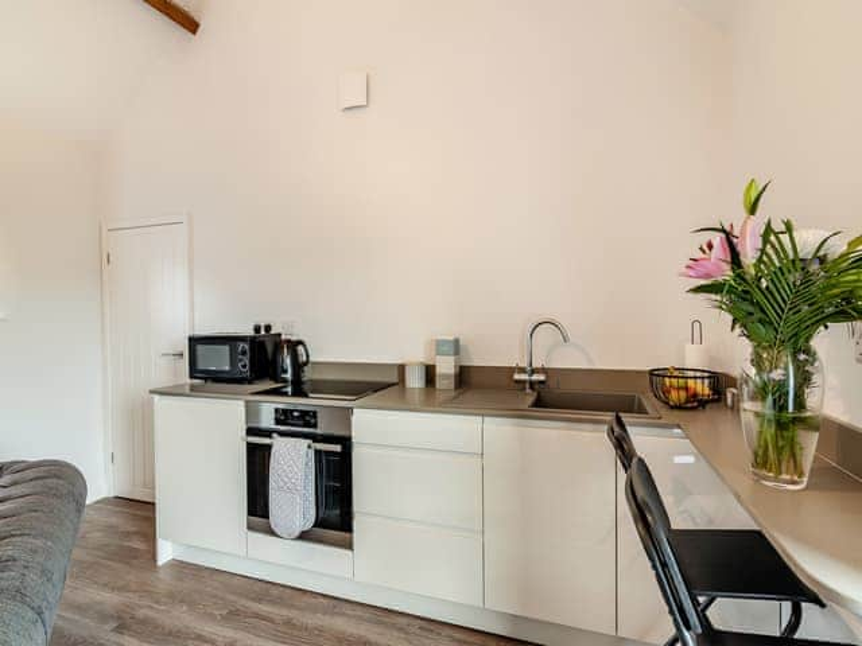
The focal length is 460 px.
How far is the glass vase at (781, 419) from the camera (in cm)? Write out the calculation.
Edges: (779, 352), (779, 488)
True size ≈ 29.0 cm
Apparent size = 488 − 352 = 136 px
Distance from the camera = focal length × true size / apparent size = 460 × 29.0 / 136 = 98.1 cm
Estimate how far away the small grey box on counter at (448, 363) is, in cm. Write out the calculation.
Edges: (447, 337), (447, 390)
True size ≈ 27.2 cm
Apparent size = 390 − 337 = 53 px
Distance from the camera = focal length × true size / apparent size = 460 × 27.2 / 53 = 236.1 cm
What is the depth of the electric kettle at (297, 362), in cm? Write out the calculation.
Edges: (296, 339), (295, 393)
True size ≈ 29.6 cm
Apparent size = √((296 − 295)² + (393 − 339)²) = 54 px
Distance from the camera = focal length × true size / apparent size = 460 × 29.6 / 54 = 252.1 cm
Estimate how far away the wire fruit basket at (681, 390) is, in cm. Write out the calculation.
Edges: (649, 387), (722, 387)
True size ≈ 29.0 cm
Apparent size = 722 − 649 = 73 px
Distance from the camera = focal length × true size / apparent size = 460 × 29.0 / 73 = 182.7 cm
